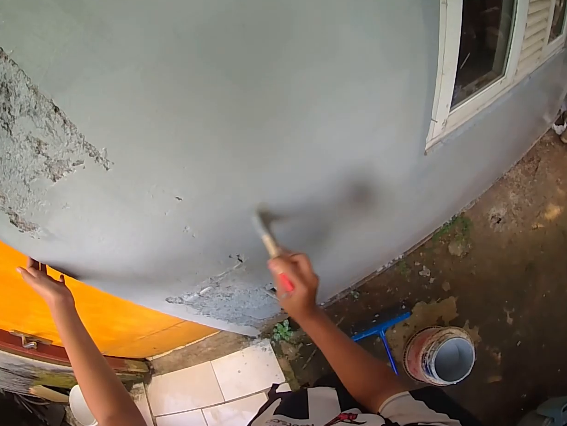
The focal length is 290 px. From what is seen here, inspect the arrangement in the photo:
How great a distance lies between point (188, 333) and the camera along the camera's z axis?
1.544 m

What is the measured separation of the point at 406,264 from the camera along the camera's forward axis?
1.631 metres

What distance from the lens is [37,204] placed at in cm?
33.1

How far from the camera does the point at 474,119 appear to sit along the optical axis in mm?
811

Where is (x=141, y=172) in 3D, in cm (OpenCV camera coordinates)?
(-21.2, -5.9, 38.6)

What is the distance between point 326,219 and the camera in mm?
789

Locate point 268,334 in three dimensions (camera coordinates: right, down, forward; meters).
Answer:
(-0.078, 0.740, 1.617)

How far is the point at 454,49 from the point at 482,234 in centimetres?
149.7

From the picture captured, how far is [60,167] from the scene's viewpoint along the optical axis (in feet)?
1.021

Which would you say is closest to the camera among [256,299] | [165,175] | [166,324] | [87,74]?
[87,74]

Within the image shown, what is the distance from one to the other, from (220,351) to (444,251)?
1.548 metres

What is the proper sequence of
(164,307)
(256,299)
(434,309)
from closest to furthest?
(164,307) < (256,299) < (434,309)

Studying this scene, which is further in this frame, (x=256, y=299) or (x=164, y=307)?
(x=256, y=299)

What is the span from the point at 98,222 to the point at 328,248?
75.0cm

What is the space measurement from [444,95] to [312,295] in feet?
1.911

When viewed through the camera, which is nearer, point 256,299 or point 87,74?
point 87,74

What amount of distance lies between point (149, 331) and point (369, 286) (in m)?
1.256

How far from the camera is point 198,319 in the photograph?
1.010 m

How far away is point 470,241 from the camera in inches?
62.28

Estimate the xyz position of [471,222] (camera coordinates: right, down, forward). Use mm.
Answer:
(1273, 91, 1620)

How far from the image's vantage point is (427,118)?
0.622 meters

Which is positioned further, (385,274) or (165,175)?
(385,274)

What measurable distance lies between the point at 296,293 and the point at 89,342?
1.353 ft
